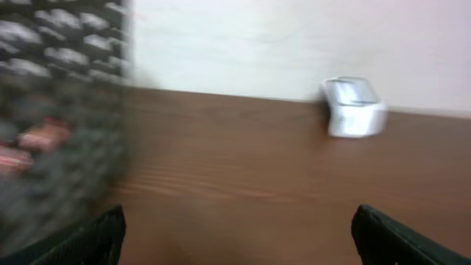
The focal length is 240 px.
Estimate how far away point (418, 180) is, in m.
0.402
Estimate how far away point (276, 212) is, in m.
0.313
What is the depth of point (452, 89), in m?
0.637
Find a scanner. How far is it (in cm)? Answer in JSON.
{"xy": [355, 108], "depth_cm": 46.4}
